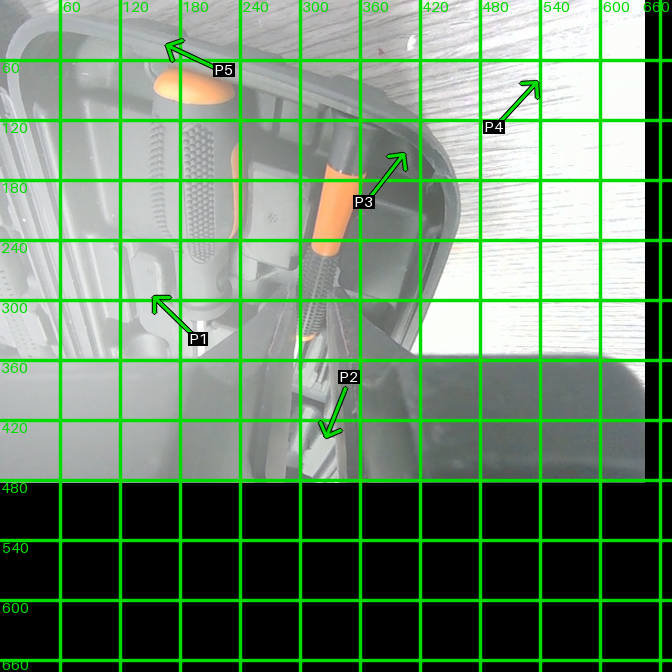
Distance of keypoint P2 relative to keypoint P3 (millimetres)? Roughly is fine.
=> approx. 149 millimeters
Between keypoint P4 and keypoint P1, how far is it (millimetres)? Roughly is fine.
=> approx. 159 millimeters
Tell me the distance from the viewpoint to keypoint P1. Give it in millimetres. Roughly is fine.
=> approx. 169 millimeters
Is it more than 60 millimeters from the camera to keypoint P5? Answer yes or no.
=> yes
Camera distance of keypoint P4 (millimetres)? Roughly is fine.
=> approx. 109 millimeters
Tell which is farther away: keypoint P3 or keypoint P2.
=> keypoint P2
